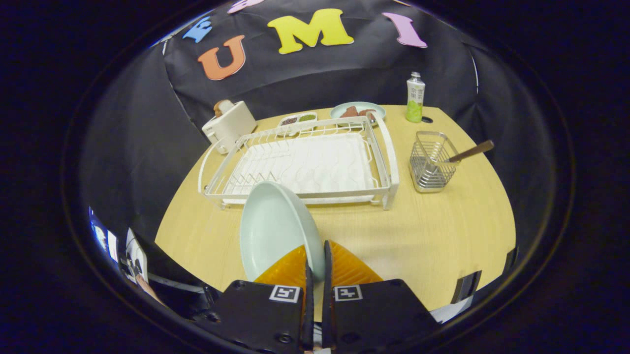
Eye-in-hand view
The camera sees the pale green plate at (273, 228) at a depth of 0.21 metres.
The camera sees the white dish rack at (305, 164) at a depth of 0.39 metres.
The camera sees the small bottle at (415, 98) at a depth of 0.36 metres.
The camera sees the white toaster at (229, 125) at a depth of 0.44 metres.
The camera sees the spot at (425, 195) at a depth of 0.27 metres.
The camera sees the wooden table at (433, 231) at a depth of 0.22 metres.
